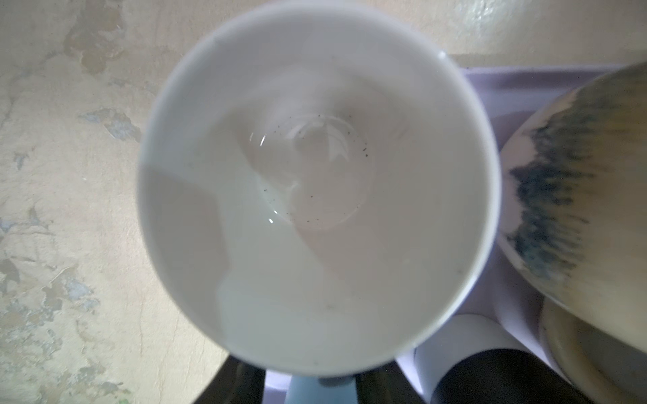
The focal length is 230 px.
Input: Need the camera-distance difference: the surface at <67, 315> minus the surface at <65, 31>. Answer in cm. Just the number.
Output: 4.6
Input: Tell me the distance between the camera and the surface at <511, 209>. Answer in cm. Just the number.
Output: 9.6
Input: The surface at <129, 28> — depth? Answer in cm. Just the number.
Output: 12.6
